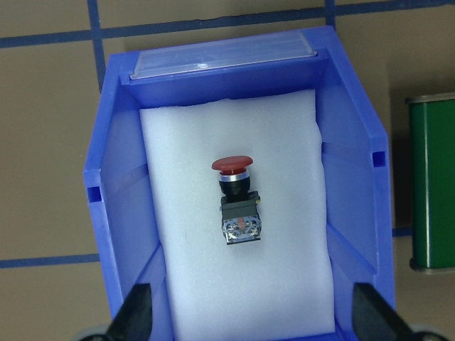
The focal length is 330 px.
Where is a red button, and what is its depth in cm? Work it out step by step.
Position in the image: (231, 165)
Edges: (212, 165), (249, 165)
Size in the image = 249 - 212 = 37 px
Real size ≈ 3.4 cm
Distance from the camera = focal length × real size / size in the image = 330 × 3.4 / 37 = 30.3 cm
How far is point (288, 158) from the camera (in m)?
0.326
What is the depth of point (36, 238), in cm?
36.9
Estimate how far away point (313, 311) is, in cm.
34.8
